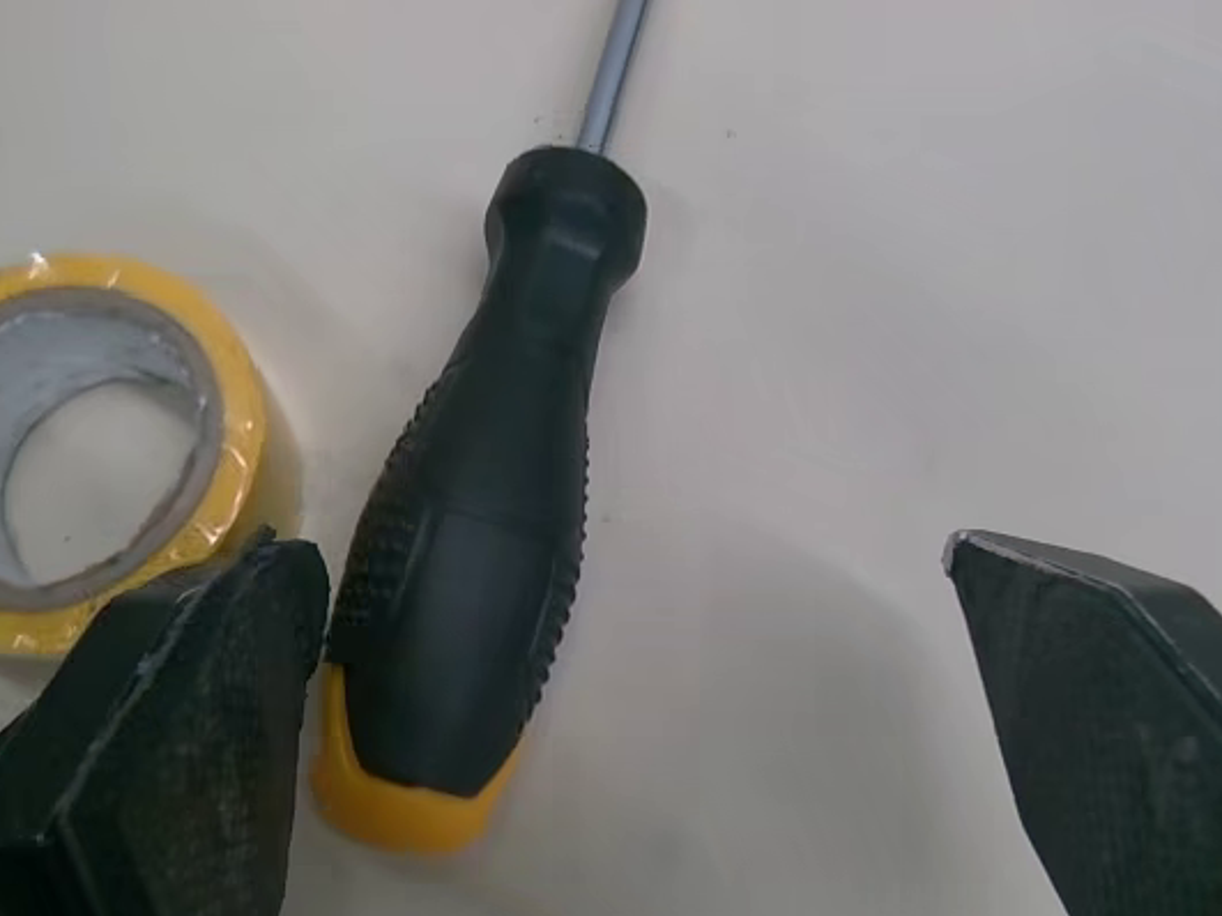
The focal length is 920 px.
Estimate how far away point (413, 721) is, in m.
0.098
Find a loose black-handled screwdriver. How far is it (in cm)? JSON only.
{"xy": [472, 530], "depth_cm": 10.3}
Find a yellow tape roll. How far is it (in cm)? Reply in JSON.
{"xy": [44, 447], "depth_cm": 12.4}
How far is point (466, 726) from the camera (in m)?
0.099
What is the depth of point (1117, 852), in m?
0.068
